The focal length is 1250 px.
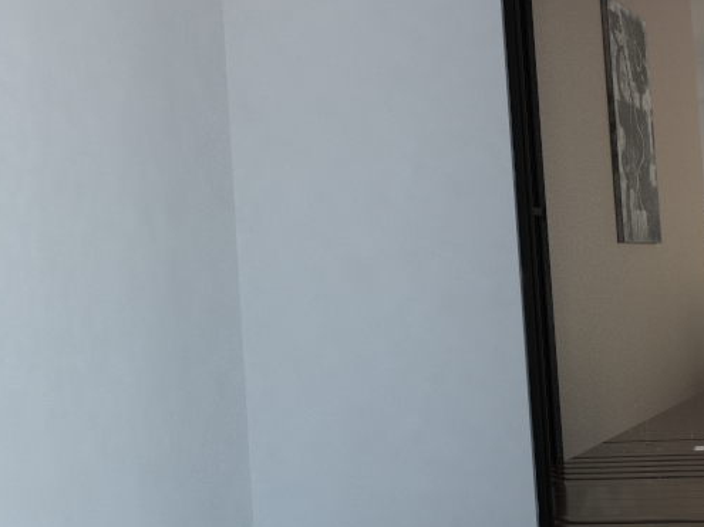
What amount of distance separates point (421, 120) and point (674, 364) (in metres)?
3.80

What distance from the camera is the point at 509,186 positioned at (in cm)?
317

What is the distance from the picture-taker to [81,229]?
263cm

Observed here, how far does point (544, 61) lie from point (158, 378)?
259cm

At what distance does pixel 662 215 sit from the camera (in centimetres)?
658

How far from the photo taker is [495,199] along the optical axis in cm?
318

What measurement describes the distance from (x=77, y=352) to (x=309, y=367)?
88cm

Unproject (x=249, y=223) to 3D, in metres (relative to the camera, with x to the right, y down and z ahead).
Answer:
(-0.27, -0.11, 3.39)

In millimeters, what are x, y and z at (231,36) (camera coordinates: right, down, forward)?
(-326, -618, 3406)

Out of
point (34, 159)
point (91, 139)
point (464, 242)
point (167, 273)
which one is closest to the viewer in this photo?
point (34, 159)

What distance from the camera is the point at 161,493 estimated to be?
114 inches

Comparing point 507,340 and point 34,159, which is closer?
point 34,159

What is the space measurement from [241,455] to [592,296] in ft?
7.87

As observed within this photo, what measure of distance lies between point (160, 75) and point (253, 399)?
3.00 feet

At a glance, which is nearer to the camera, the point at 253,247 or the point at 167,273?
the point at 167,273

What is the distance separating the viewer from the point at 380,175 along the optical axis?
3.28 meters

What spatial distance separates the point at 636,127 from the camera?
20.0ft

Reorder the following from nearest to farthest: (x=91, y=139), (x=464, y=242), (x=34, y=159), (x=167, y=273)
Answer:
(x=34, y=159), (x=91, y=139), (x=167, y=273), (x=464, y=242)

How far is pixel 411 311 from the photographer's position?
10.7 ft

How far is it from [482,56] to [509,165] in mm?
292

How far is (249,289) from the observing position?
11.1ft

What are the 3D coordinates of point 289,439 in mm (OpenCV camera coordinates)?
(-165, 468, 3350)

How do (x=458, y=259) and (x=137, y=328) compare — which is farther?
(x=458, y=259)
